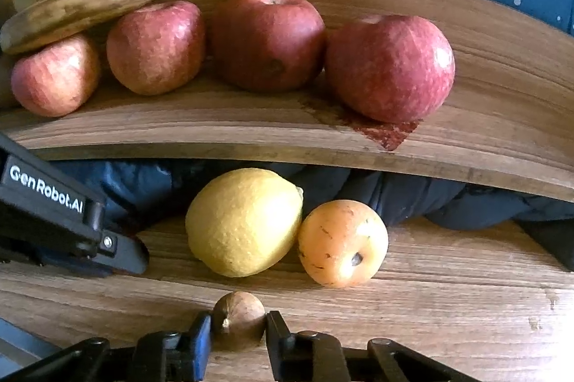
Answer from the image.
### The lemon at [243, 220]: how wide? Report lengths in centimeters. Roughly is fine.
5 centimeters

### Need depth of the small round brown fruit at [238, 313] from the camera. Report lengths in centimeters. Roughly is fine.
13 centimeters

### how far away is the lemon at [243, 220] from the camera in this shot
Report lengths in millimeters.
156 millimeters

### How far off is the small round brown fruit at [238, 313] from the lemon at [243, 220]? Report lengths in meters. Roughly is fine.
0.04 meters

